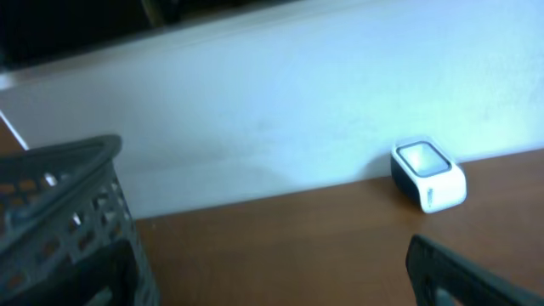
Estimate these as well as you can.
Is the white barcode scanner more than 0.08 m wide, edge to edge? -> yes
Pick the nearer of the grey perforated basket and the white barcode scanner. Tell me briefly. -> I'd say the grey perforated basket.
